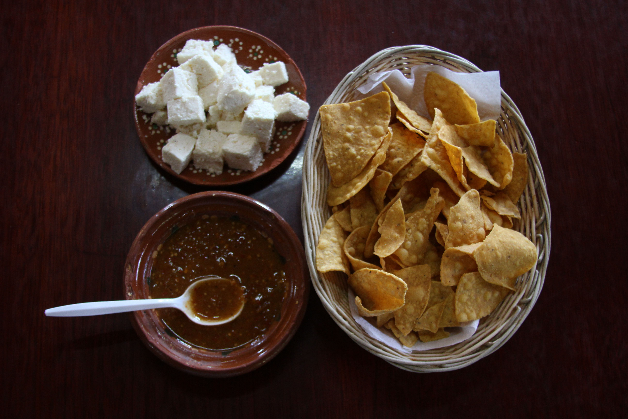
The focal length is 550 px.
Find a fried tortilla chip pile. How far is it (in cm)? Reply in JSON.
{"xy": [422, 210], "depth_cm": 41.2}
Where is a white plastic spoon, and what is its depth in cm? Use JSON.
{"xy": [153, 303], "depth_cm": 41.6}
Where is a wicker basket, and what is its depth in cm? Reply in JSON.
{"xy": [527, 223], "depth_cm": 43.3}
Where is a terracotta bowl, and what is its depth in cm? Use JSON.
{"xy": [200, 355], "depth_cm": 42.7}
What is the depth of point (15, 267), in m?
0.462
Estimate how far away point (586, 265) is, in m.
0.477
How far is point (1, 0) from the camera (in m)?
0.492
